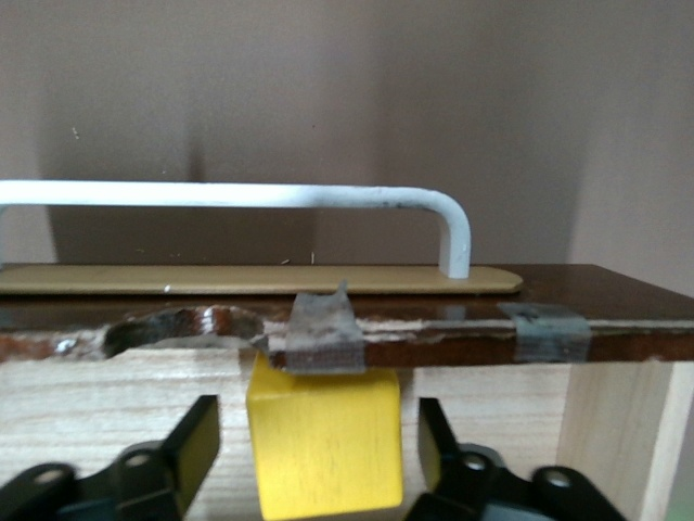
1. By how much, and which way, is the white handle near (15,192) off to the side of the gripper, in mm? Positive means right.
-90
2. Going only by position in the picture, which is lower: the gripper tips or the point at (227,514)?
the point at (227,514)
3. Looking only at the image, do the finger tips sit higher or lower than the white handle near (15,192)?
lower
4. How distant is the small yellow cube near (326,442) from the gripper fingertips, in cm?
2.7
